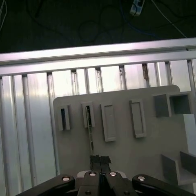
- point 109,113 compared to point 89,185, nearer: point 89,185
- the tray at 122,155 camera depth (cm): 25.6
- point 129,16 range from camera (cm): 116.5
